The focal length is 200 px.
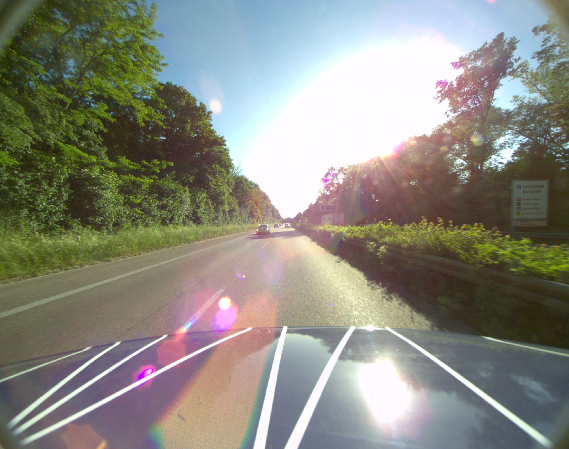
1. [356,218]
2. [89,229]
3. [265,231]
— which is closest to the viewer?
[89,229]

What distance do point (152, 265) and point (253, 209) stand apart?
59.0 meters

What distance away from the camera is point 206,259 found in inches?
388

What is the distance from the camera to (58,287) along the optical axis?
5712 millimetres

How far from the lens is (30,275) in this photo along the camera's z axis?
256 inches

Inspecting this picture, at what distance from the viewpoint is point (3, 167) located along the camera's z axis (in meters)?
8.95

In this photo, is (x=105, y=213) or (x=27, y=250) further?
(x=105, y=213)

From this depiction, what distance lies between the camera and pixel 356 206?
53.9 meters

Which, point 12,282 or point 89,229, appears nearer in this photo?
point 12,282

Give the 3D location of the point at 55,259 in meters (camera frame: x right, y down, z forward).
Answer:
(-8.42, 1.19, 7.31)

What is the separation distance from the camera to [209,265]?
829cm

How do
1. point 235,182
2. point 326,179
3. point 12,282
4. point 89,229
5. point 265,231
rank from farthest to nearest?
point 326,179 > point 235,182 > point 265,231 > point 89,229 > point 12,282

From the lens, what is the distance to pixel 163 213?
19738 millimetres

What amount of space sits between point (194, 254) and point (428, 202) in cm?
3086

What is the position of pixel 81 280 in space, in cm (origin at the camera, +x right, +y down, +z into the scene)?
(-653, 173, 640)

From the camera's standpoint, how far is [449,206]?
79.9ft

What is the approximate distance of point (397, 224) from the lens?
3280cm

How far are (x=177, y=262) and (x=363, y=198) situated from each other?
59.1 meters

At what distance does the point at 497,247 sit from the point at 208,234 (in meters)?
21.1

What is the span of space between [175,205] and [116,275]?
1665cm

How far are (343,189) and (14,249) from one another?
6904cm

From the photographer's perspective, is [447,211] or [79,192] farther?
[447,211]

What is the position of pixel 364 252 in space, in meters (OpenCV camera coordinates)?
(3.48, 1.13, 8.78)
